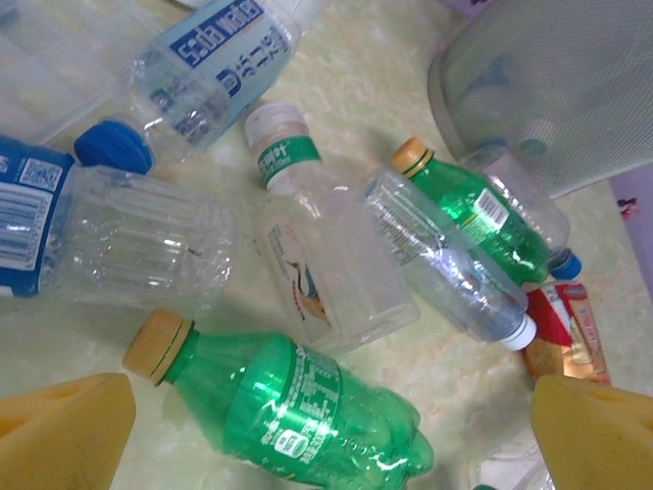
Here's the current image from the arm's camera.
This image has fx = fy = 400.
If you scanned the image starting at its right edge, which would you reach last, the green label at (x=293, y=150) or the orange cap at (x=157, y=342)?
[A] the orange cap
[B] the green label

A

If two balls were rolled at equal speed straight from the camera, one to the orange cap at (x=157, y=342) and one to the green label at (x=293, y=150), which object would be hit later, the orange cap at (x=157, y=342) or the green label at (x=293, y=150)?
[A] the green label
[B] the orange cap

A

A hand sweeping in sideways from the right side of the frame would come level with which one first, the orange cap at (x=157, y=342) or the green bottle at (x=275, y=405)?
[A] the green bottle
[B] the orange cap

A

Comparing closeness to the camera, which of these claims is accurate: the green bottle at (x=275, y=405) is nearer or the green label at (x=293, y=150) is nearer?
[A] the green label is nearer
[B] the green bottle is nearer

B

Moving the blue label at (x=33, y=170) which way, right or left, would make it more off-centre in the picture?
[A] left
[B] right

A

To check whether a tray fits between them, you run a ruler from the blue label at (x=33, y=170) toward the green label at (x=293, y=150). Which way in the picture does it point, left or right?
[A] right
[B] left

A

